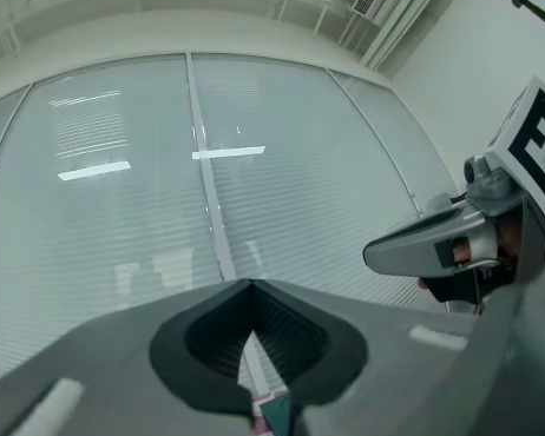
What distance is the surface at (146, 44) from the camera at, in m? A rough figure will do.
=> 0.60 m
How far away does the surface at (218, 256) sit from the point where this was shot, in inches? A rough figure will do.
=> 19 in
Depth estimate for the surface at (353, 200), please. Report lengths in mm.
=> 741 mm
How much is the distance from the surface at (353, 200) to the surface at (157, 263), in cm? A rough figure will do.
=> 75 cm
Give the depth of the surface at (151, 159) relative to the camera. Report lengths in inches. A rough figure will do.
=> 19 in
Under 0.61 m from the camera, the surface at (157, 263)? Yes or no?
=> Yes
